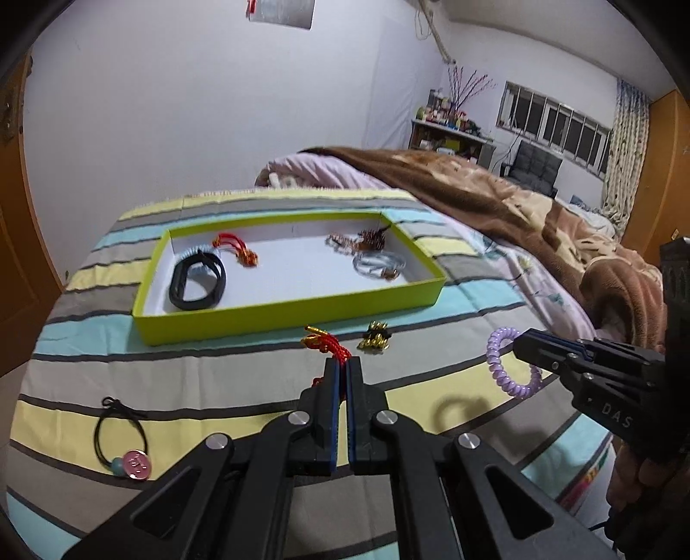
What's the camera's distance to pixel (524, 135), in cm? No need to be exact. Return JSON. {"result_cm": 164}
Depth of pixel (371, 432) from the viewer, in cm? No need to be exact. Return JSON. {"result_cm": 7}
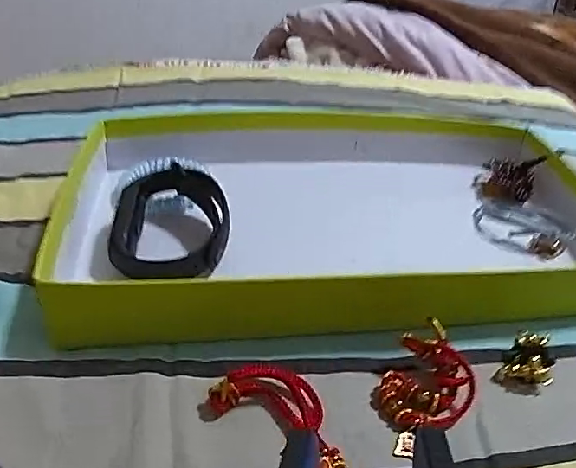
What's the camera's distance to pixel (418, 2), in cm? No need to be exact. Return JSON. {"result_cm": 74}
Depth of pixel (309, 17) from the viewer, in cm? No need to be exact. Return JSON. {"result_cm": 75}
